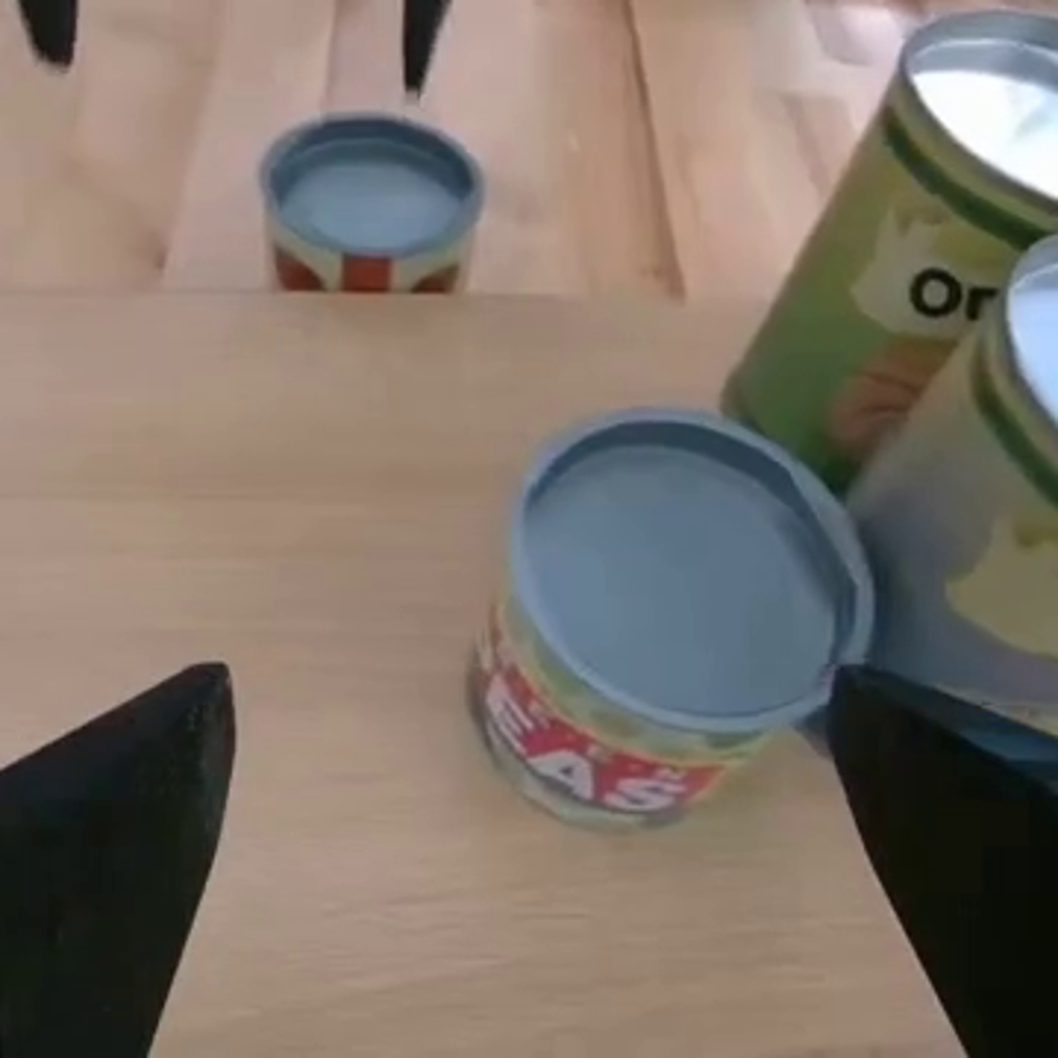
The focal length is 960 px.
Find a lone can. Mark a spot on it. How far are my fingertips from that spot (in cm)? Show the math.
Where the fingertips would meet: at (550, 696), depth ≈ 10.9 cm
Lone can: at (668, 615), depth ≈ 16.2 cm
Ahead = object depth − fingertip depth = 16.2 − 10.9 = 5.3 cm
Right of the fingertips ≈ 2.5 cm
Down from the fingertips ≈ -0.5 cm
Total distance = √(ahead² + right² + down²) = √(5.3² + 2.5² + (-0.5)²) = 5.9 cm
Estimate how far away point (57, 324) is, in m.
0.25
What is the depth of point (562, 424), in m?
0.25
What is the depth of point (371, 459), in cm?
23.7
